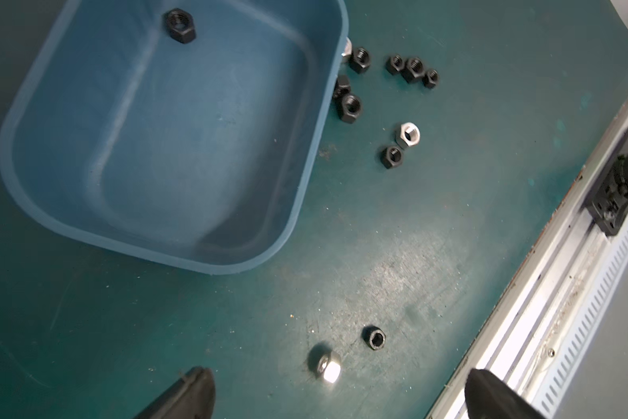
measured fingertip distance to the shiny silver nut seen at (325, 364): 6 in.
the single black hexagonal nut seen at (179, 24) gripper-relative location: Left: 5 in, up: 5 in and forward: 9 in.
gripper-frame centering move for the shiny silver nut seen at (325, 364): Left: 1 in and down: 5 in.
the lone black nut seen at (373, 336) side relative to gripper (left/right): Right.
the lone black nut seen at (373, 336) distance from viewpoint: 10 in.
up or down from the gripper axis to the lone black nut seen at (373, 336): Down.
